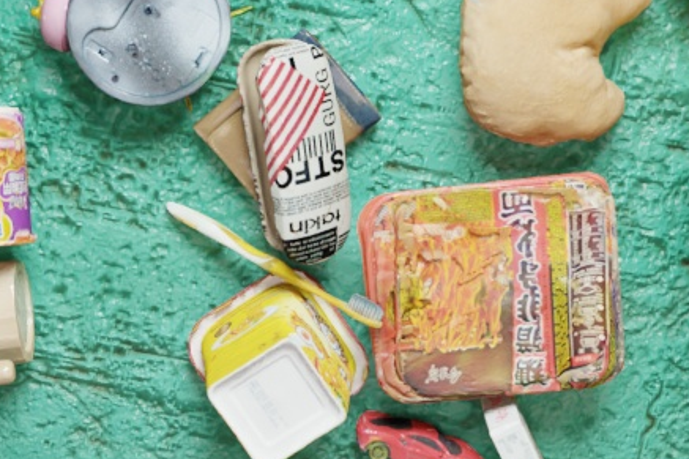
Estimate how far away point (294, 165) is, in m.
1.01
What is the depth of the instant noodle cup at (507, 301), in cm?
107.6
